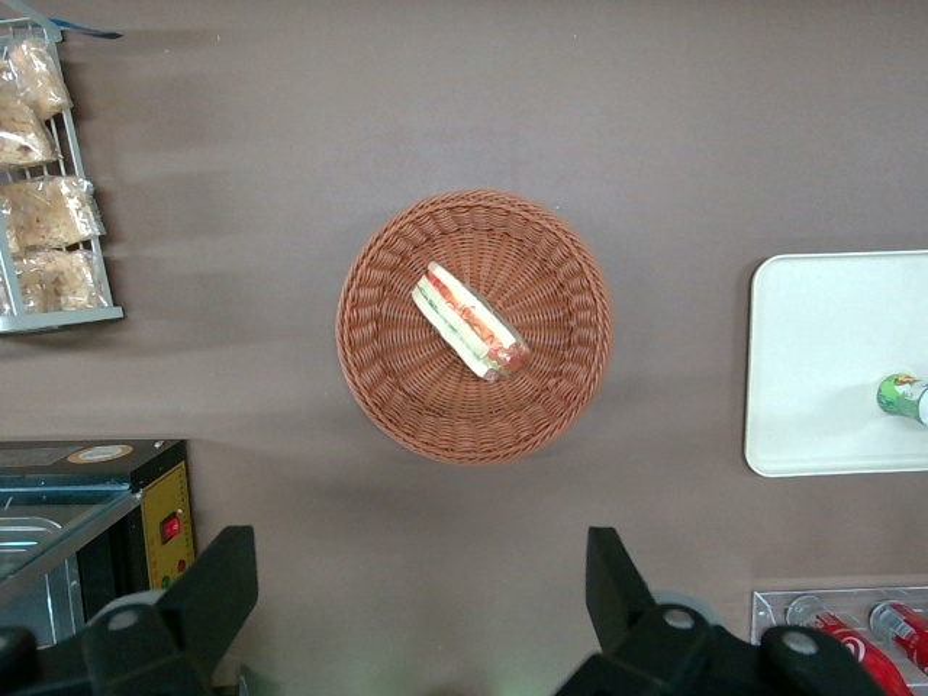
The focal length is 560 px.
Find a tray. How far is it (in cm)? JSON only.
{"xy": [827, 364], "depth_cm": 63.3}
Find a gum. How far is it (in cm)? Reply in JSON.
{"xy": [902, 396], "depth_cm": 61.0}
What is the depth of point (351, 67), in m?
0.579
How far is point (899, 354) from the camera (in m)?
0.634
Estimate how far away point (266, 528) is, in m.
0.674
